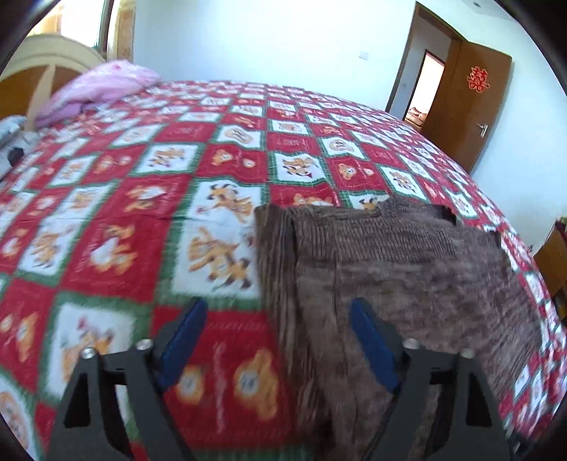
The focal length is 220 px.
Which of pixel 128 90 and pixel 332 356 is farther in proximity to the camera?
pixel 128 90

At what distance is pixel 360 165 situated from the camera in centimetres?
32.7

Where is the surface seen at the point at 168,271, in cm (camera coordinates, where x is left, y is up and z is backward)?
(8.0, -2.2, -14.4)

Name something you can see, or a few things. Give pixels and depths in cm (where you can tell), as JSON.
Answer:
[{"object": "pink pillow", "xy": [103, 84]}, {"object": "brown ribbed knit garment", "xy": [389, 269], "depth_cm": 17.3}, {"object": "brown door", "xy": [471, 103]}]

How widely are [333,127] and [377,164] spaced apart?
0.188 metres

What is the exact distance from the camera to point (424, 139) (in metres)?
0.721

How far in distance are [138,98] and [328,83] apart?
1760 millimetres

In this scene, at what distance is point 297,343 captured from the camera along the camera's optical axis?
0.122 m

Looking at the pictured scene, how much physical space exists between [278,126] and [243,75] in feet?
5.489

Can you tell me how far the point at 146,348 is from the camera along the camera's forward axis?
67 mm

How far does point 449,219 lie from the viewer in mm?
253

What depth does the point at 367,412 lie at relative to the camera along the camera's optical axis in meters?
0.093

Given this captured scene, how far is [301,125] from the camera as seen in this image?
1.441 feet

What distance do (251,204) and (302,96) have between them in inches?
31.30

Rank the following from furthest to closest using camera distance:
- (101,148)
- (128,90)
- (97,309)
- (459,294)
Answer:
(128,90), (101,148), (459,294), (97,309)

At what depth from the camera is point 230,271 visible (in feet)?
0.521

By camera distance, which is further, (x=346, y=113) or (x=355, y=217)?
(x=346, y=113)

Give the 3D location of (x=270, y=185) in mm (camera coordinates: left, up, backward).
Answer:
(8, 66, -250)
